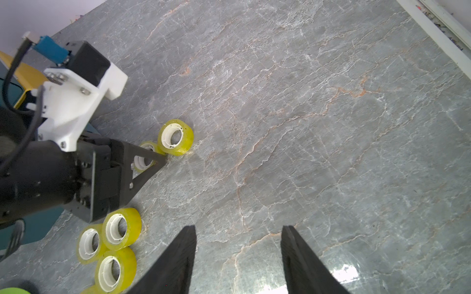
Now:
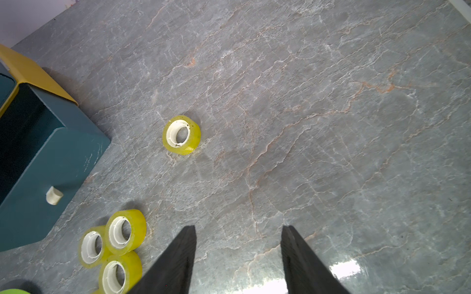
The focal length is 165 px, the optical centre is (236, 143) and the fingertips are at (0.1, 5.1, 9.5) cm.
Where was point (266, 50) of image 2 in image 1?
[253, 60]
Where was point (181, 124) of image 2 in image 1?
[176, 127]
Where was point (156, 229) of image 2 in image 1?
[150, 226]
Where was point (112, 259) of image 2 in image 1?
[108, 254]
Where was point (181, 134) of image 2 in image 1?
[175, 136]
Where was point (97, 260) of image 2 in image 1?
[94, 256]
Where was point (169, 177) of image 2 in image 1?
[163, 176]
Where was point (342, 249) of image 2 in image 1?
[321, 238]
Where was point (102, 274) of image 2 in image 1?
[99, 269]
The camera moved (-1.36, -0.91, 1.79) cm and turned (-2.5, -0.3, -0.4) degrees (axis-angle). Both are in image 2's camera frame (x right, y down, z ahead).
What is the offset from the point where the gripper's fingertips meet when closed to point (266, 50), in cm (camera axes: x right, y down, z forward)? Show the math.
Same point in image 1: (253, 60)
Lens distortion: small
Without the rotation = (253, 60) rotated by (2.5, 0.3, 0.4) degrees = (255, 51)
Disparity in x = 255 − 266 = -11 px
Pixels from centre = 255 − 236 = 19 px
Depth = (focal length × move right − pixels from centre × move ahead) / disparity = (165 × (-1.36) − 19 × 1.79) / (-11) = (-224.4 − 34.01) / (-11) = -258.41 / (-11) = 23.5 cm
Right of the camera ≈ 4.3 cm
Down from the camera ≈ -12.3 cm
From the fingertips = (right, down, depth) − fingertips = (4.3, -12.3, 23.5) − (0.1, 5.1, 9.5) = (4.2, -17.4, 14.0) cm
Between the fingers? no
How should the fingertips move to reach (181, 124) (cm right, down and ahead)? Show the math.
Same point in image 1: (176, 127)
Lens distortion: small
Without the rotation = (176, 127) rotated by (2.5, 0.3, 0.4) degrees = (177, 119)
Disparity in y = 119 − 124 = -5 px, too small to triangulate
Estimated depth ≈ 22.9 cm
Right of the camera ≈ -7.5 cm
Down from the camera ≈ -2.5 cm
From the fingertips = (right, down, depth) − fingertips = (-7.5, -2.5, 22.9) − (0.1, 5.1, 9.5) = (-7.6, -7.6, 13.4) cm
Between the fingers? no
